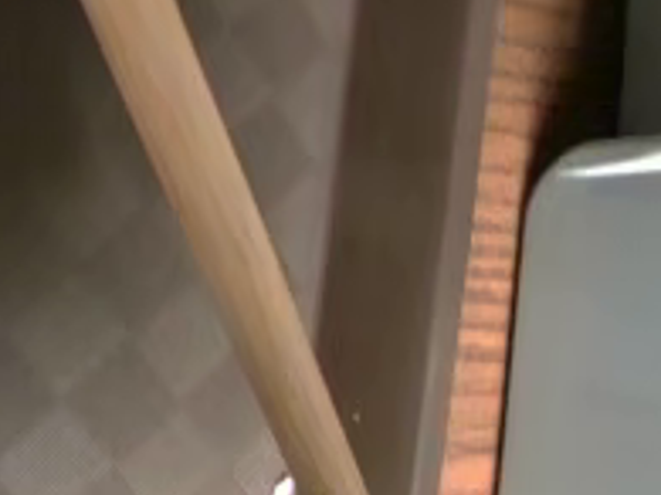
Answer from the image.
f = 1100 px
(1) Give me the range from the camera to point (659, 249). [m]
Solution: about 0.17 metres
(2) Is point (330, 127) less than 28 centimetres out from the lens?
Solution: yes
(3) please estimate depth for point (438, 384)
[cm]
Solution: about 16 centimetres
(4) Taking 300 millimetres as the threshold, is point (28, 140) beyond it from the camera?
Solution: no
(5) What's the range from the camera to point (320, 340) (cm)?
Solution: about 16 centimetres
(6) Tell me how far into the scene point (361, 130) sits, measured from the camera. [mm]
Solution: about 164 millimetres
